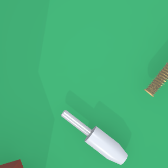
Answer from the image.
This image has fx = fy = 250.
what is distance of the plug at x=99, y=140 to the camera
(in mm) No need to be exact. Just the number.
124
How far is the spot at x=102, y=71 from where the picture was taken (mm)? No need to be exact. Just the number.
130
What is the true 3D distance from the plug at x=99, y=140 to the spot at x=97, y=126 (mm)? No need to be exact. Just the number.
11
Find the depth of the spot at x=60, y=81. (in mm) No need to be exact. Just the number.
132
